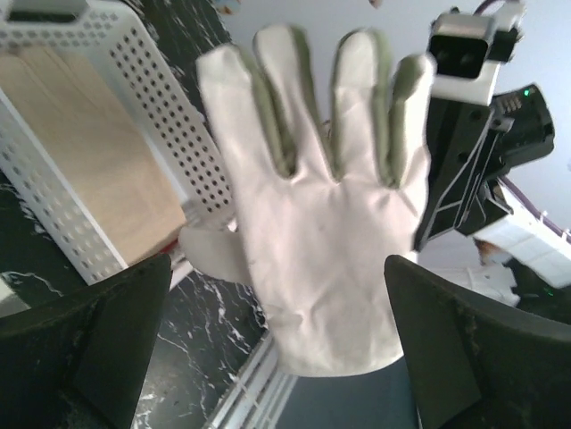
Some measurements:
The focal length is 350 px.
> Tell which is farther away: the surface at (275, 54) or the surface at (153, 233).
surface at (153, 233)
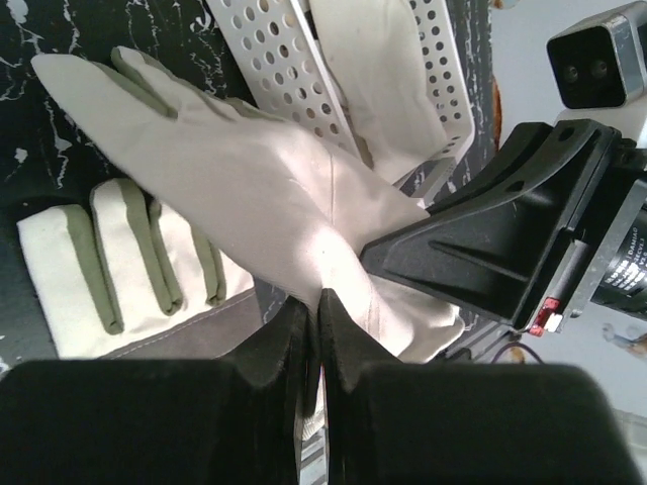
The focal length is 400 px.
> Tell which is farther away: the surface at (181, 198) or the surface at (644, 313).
surface at (644, 313)
